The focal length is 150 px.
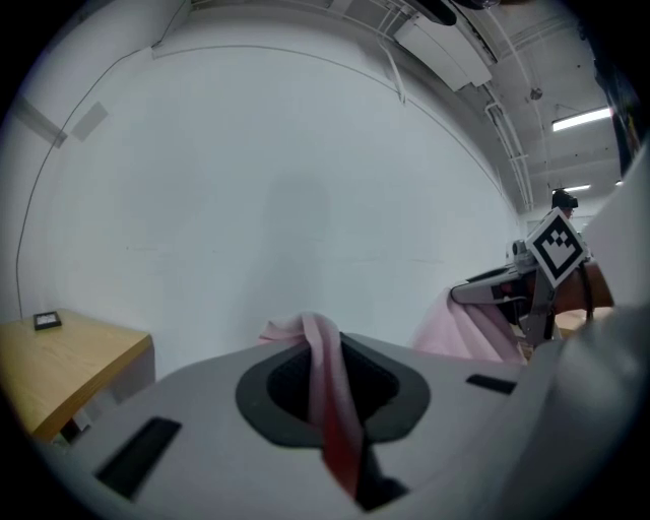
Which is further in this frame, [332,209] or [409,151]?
[409,151]

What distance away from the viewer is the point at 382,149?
0.58 meters

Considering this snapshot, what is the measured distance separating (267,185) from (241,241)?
7.41 inches

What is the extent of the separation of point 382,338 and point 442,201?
806 mm

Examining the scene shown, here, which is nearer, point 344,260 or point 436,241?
point 344,260

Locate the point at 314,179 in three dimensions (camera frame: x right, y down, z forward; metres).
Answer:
(-0.037, -0.266, 0.479)

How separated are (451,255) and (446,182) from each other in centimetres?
46.1

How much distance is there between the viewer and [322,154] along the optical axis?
484 mm

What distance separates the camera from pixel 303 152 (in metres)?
0.46

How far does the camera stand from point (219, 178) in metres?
0.38

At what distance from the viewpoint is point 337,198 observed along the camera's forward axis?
50.9 centimetres

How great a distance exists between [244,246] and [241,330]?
260 millimetres

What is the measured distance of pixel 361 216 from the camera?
542 mm

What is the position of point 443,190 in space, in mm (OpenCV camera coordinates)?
(701, -406, 735)

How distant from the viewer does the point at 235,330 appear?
1.332 ft

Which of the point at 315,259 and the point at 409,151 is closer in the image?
the point at 315,259

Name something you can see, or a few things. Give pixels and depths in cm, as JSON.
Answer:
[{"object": "plain white wall", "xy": [284, 202], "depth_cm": 45.0}]

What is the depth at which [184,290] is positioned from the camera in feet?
1.15
